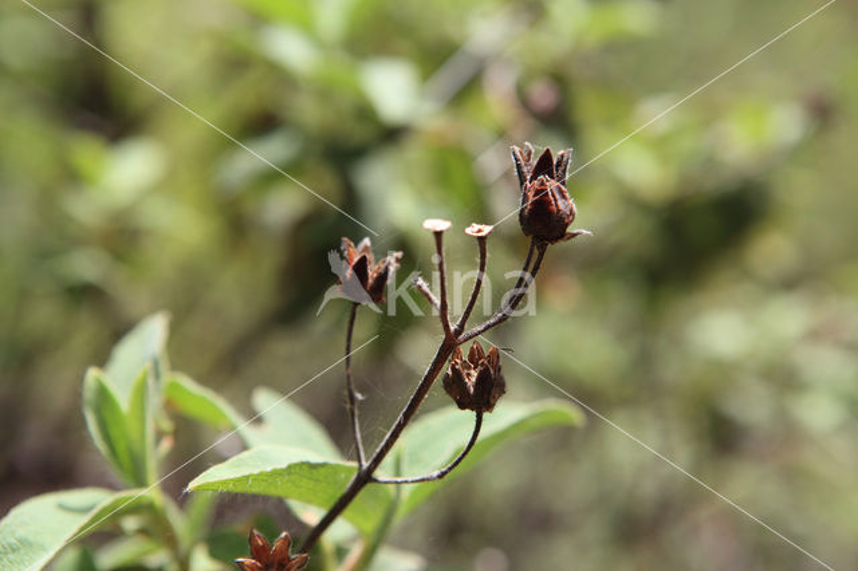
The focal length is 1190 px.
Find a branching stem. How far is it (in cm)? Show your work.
Location: (443, 280)
Edge pixels: (437, 232), (448, 338)
Apparent size = sqrt((448 - 437)^2 + (338 - 232)^2) = 107 px
Actual size: about 1.2 cm
Depth = focal length * actual size / apparent size = 1190 * 1.2 / 107 = 13.3 cm
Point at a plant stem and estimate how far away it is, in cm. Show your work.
Location: (426, 385)
Edge pixels: (306, 551), (534, 240)
Apparent size = sqrt((534 - 306)^2 + (551 - 240)^2) = 386 px
Actual size: about 4.3 cm
Depth = focal length * actual size / apparent size = 1190 * 4.3 / 386 = 13.3 cm
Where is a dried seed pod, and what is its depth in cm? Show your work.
Location: (544, 195)
Edge pixels: (528, 144), (554, 241)
Apparent size = sqrt((554 - 528)^2 + (241 - 144)^2) = 100 px
Actual size: about 1.1 cm
Depth = focal length * actual size / apparent size = 1190 * 1.1 / 100 = 13.1 cm
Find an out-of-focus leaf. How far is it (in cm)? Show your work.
Location: (295, 481)
Edge pixels: (209, 468), (392, 500)
Apparent size = sqrt((392 - 209)^2 + (500 - 468)^2) = 186 px
Actual size: about 2.1 cm
Depth = focal length * actual size / apparent size = 1190 * 2.1 / 186 = 13.4 cm
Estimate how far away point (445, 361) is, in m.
0.132
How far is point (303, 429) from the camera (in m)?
0.166
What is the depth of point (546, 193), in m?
0.129
